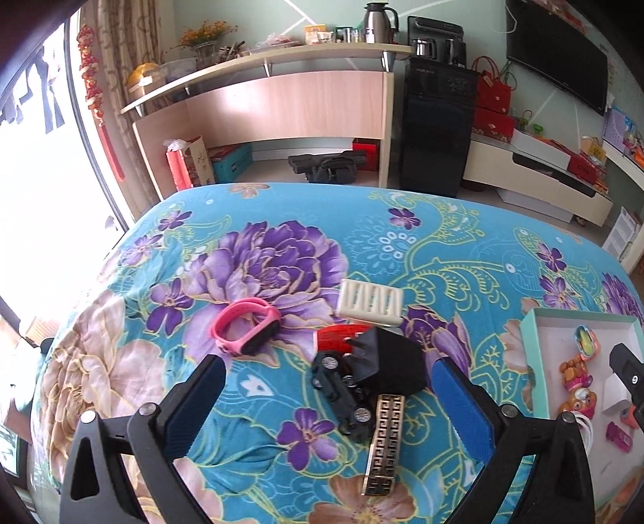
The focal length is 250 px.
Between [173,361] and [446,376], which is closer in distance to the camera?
[446,376]

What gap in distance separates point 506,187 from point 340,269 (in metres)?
1.334

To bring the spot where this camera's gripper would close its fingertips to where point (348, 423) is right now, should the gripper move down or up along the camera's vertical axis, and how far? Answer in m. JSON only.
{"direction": "down", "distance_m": 0.060}

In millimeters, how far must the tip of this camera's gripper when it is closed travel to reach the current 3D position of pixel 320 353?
52

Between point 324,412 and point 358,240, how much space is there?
0.641ft

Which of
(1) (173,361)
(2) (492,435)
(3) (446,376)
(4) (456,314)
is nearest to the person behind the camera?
(2) (492,435)

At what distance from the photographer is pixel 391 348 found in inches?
6.46

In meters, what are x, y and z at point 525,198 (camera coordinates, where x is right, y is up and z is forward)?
(1.185, 0.513, 1.061)

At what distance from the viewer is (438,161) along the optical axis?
102.0 centimetres

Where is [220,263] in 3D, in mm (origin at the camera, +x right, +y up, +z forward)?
(-129, 25, 280)

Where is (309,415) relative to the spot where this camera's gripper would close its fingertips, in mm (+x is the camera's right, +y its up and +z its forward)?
(-13, -65, 39)

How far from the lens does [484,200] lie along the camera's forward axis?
1.144m

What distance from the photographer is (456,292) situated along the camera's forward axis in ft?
0.783

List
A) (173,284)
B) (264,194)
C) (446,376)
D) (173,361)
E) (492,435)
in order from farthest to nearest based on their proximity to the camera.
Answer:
(264,194) → (173,284) → (173,361) → (446,376) → (492,435)

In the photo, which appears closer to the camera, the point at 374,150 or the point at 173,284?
the point at 173,284

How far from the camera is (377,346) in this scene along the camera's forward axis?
0.160 metres

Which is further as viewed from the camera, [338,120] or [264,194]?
[338,120]

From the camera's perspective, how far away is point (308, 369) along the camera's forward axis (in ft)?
0.641

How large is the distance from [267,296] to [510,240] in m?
0.334

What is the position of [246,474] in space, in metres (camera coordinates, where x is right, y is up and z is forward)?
(-0.060, -0.141, 0.137)

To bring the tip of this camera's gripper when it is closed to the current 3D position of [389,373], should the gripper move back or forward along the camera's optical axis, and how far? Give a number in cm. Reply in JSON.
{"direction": "forward", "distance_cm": 2.0}

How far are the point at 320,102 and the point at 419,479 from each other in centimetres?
143.3

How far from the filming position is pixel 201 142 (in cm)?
106.9

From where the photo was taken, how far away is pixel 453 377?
90mm

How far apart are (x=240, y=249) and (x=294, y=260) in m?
0.076

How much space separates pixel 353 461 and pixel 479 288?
0.217 m

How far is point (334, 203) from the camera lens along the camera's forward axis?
1.128ft
